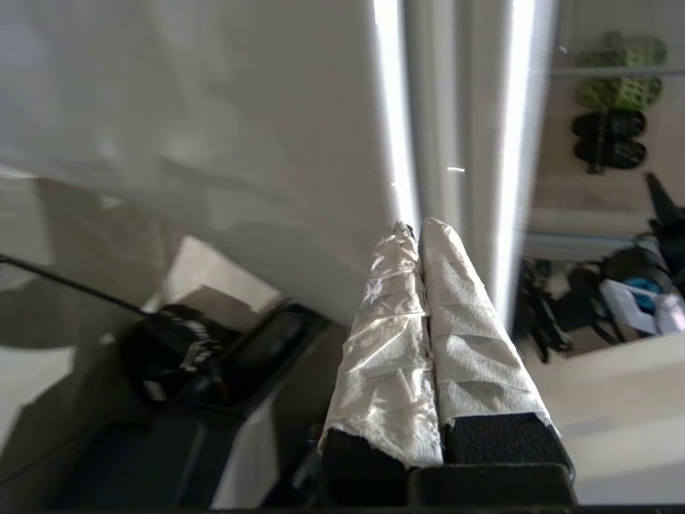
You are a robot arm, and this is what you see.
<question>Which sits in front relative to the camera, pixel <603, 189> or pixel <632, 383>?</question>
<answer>pixel <632, 383></answer>
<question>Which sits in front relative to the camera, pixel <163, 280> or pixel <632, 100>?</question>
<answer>pixel <163, 280></answer>
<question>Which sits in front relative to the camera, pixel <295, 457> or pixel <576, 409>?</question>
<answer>pixel <576, 409></answer>
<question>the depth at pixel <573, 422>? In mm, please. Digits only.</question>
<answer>367</answer>
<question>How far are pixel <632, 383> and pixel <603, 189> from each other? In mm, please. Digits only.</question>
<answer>1517</answer>
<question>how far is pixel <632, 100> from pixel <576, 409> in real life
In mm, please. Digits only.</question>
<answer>1569</answer>
